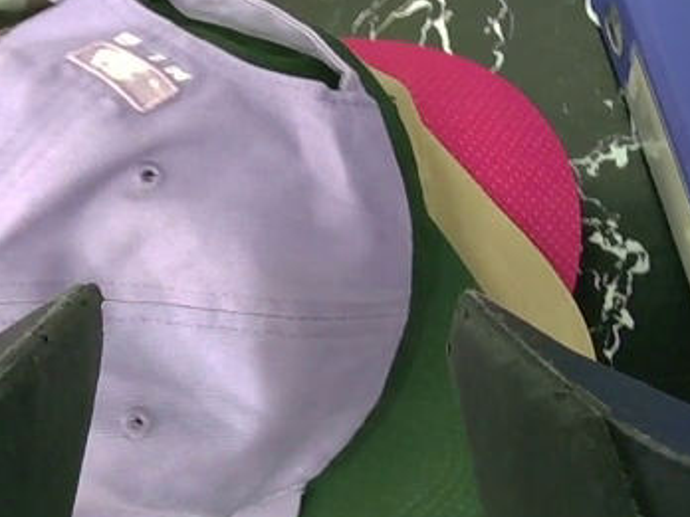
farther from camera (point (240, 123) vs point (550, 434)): point (240, 123)
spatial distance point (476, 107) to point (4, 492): 25.5 cm
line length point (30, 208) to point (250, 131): 6.6 cm
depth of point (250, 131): 22.3 cm
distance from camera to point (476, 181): 30.2 cm
